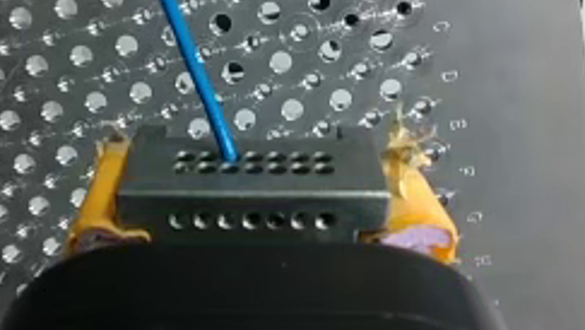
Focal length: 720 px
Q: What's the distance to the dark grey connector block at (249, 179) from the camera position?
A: 11.6 cm
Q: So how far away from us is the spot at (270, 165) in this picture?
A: 12.0 cm
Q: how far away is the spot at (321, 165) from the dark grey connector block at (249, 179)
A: 1.3 cm
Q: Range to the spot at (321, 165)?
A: 12.1 cm
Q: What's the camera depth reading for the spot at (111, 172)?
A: 12.4 cm
